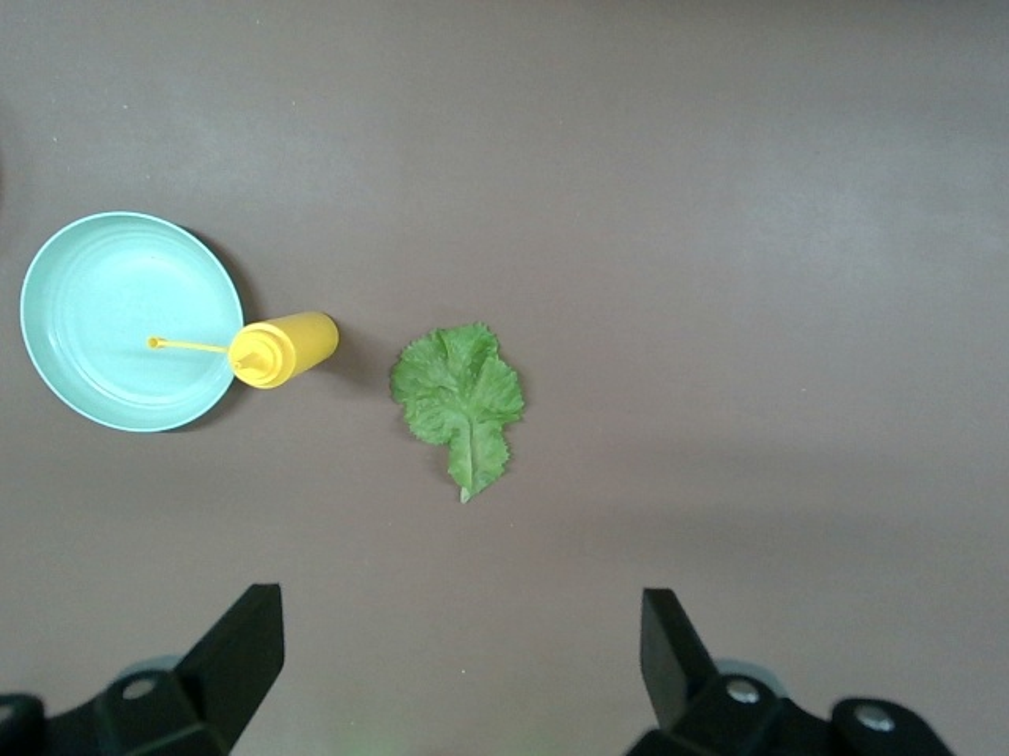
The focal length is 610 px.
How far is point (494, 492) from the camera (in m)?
0.604
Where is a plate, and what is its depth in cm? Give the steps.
Location: (120, 279)
Opposite edges: (22, 322), (242, 322)
Apparent size = 242 - 22 = 220 px
Physical size: about 19.5 cm
Depth = focal length * physical size / apparent size = 610 * 19.5 / 220 = 54.1 cm
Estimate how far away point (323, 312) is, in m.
0.571
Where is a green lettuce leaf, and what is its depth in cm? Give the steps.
Location: (457, 389)
Opposite edges: (424, 337), (504, 466)
Apparent size = sqrt((504 - 424)^2 + (466 - 337)^2) = 152 px
Physical size: about 14.4 cm
Depth = focal length * physical size / apparent size = 610 * 14.4 / 152 = 57.8 cm
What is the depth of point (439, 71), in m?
0.536
